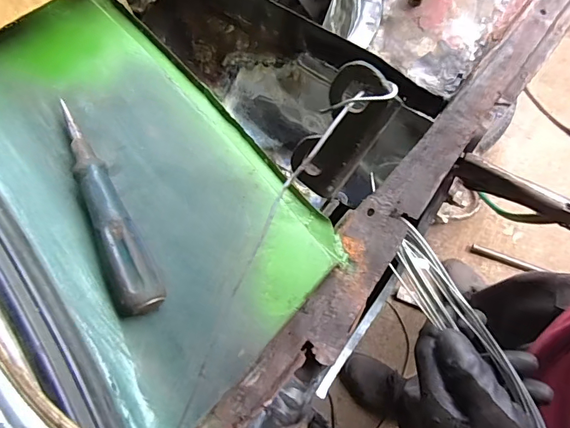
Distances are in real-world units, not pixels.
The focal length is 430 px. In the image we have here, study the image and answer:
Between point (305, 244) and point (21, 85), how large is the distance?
0.235 meters

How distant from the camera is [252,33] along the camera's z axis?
0.440 m

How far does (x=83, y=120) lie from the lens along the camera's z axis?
30.4cm

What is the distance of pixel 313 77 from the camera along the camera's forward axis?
1.431 ft

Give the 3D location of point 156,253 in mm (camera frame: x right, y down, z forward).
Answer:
(-85, 26, 283)

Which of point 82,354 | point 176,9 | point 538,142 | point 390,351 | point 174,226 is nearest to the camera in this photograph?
point 82,354

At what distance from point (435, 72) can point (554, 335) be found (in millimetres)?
299

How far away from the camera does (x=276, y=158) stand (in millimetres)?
453

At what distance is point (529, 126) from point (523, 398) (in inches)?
54.81

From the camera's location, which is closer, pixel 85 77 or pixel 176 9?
pixel 85 77

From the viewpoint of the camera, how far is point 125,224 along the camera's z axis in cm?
26.6

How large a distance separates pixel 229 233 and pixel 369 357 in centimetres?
109.5

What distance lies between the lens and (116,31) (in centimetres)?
32.5

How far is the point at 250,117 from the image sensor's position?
459 millimetres

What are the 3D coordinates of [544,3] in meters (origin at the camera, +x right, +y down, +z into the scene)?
(0.233, -0.190, 0.385)

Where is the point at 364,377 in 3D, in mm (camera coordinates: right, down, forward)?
(230, 476, 1245)

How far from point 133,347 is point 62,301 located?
5.1 cm

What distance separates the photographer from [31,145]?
29.3cm

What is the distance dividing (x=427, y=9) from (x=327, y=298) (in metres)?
0.308

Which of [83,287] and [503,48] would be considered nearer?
[83,287]

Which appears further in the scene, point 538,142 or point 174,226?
point 538,142

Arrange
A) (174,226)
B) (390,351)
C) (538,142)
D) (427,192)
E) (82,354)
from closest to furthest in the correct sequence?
(82,354), (174,226), (427,192), (390,351), (538,142)

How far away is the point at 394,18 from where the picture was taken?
429mm
